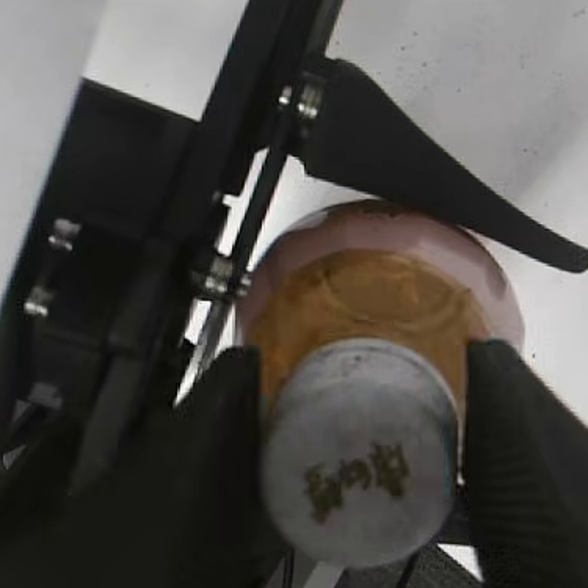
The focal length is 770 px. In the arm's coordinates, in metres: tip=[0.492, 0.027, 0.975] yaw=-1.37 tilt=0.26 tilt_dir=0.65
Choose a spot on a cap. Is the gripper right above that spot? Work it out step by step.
Cap: pixel (361, 472)
Spot straight below the gripper: (365, 401)
Gap right in the image: about 0.001 m
Gap up in the image: about -0.003 m
Image right, in the arm's axes = (cos(yaw), sin(yaw)) = (cos(-1.37), sin(-1.37)) = (0.199, -0.980)
Image up, in the arm's axes = (-sin(yaw), cos(yaw)) = (0.980, 0.199)
Move = gap right * image right + gap up * image up = 0.001 * (0.199, -0.980) + (-0.003) * (0.980, 0.199) = (-0.003, -0.002) m
Goal = tip + move = (0.492, 0.027) + (-0.003, -0.002) = (0.489, 0.025) m
Length of the move = sqrt((-0.003)^2 + (-0.002)^2) = 0.004 m
Lined up (within 0.02 m)? 0.004 < 0.02, so yes
